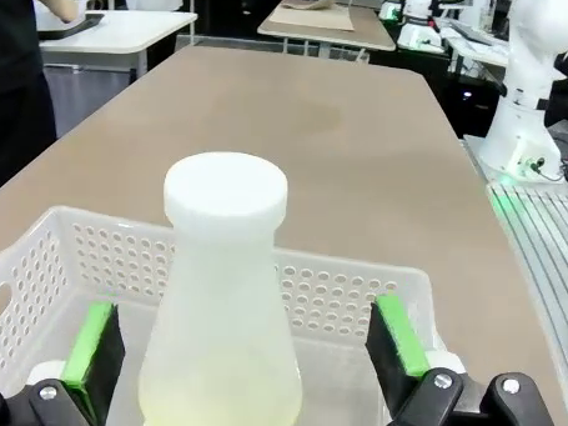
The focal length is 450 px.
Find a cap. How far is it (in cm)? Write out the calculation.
Position in the image: (221, 195)
Endpoints: (165, 196), (286, 196)
Span in the image = 286 − 165 = 121 px
Actual span ≈ 4.7 cm
Distance from the camera = focal length × actual span ÷ span in the image = 450 × 4.7 ÷ 121 = 17.5 cm
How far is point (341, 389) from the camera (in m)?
0.291
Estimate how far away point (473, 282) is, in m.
0.392
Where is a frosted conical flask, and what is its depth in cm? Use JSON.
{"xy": [219, 387], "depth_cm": 19.6}
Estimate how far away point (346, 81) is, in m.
0.914
